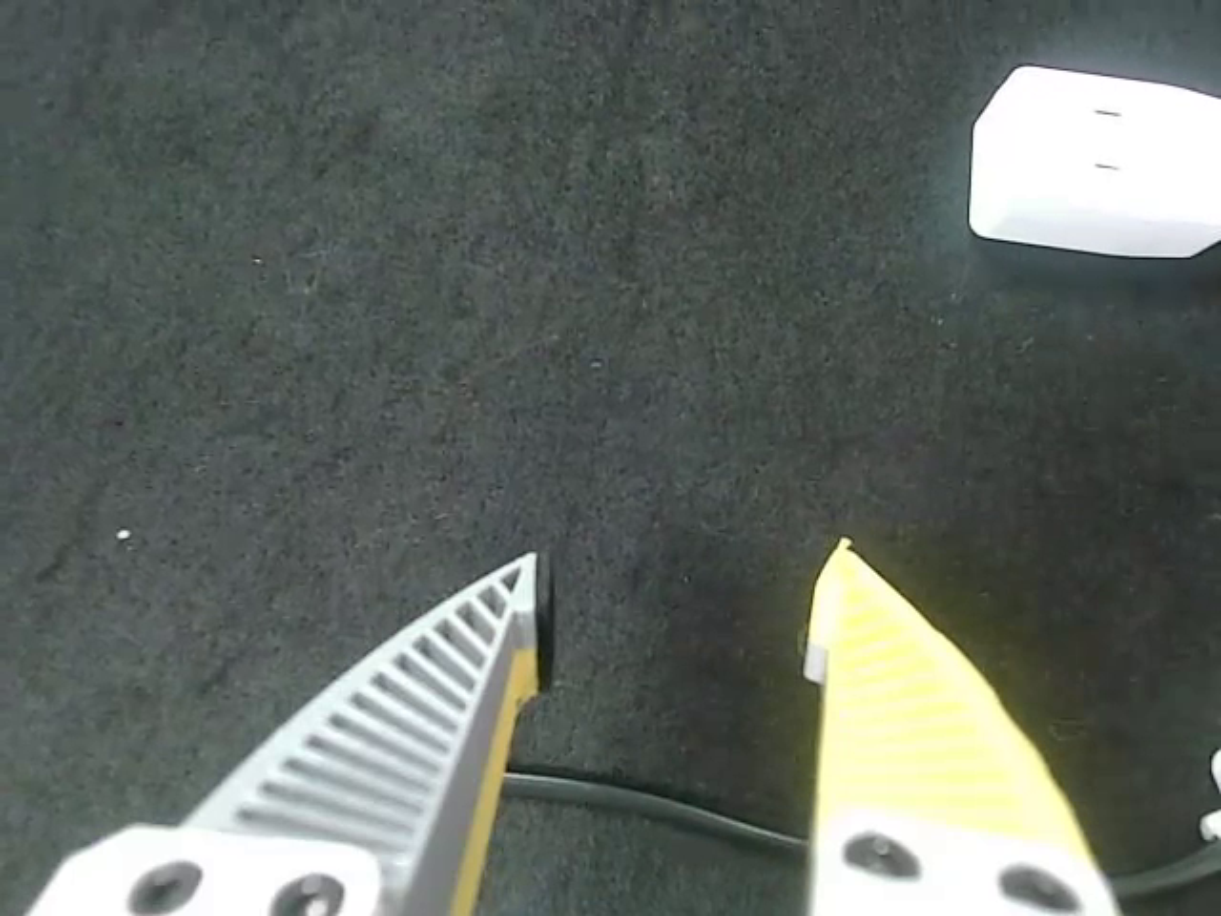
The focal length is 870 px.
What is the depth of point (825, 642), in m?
0.117
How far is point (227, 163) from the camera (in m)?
0.191
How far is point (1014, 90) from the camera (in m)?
0.171
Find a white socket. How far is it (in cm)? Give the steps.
Location: (1097, 161)
Endpoints: (1087, 252), (1110, 78)
Size in the image = sqrt((1110 - 1087)**2 + (252 - 78)**2) = 176 px
True size ~ 3.4 cm
Depth = focal length * true size / size in the image = 870 * 3.4 / 176 = 16.8 cm
